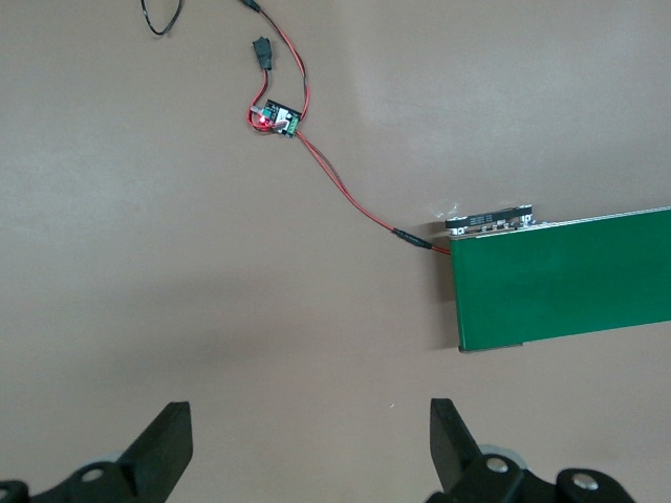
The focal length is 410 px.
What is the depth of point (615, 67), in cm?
54.5
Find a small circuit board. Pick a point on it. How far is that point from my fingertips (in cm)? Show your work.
Where the fingertips would meet: at (313, 409), depth ≈ 16.4 cm
Small circuit board: at (285, 119), depth ≈ 54.0 cm
Ahead = object depth − fingertip depth = 54.0 − 16.4 = 37.6 cm
Right of the fingertips ≈ -6.0 cm
Down from the fingertips ≈ -24.4 cm
Total distance = √(ahead² + right² + down²) = √(37.6² + (-6.0)² + (-24.4)²) = 45.2 cm
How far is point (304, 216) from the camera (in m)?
0.570
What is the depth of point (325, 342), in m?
0.600
